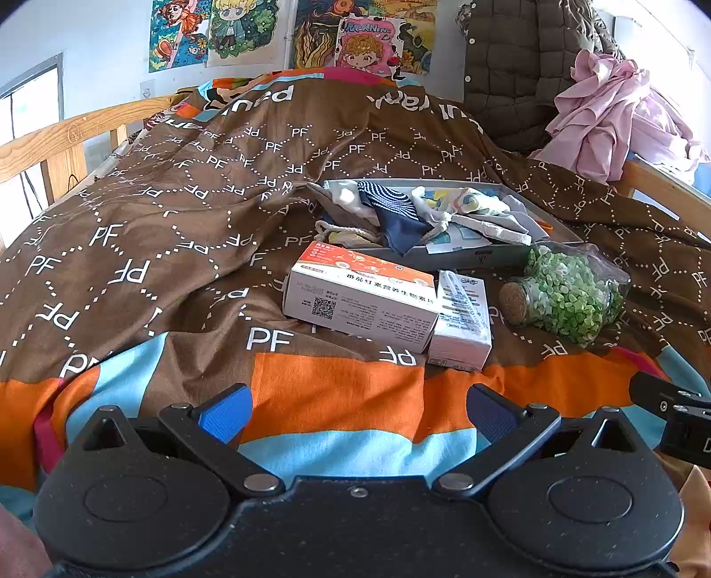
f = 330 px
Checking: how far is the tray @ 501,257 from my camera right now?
14.8 in.
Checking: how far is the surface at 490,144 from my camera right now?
26.5 in.
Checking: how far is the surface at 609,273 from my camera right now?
12.6 in.
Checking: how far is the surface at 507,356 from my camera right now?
11.6 in.
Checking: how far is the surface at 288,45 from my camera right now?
35.6 in.
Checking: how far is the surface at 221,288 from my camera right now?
11.1 in.
